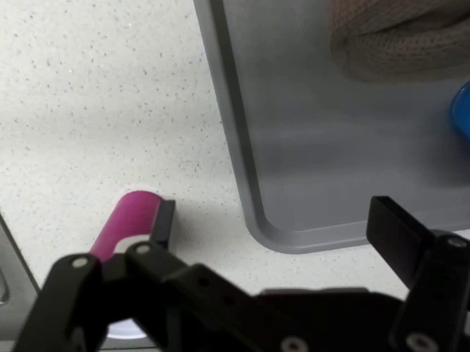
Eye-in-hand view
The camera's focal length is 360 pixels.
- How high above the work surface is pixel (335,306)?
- Roughly 244 mm
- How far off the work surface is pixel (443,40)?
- Roughly 75 mm
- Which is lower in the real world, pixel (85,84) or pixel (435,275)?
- Pixel (85,84)
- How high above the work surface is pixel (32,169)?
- Roughly 0 mm
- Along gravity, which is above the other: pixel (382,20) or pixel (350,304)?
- Pixel (350,304)
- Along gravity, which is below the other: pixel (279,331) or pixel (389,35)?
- Pixel (389,35)
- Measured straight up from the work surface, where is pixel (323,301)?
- Roughly 242 mm
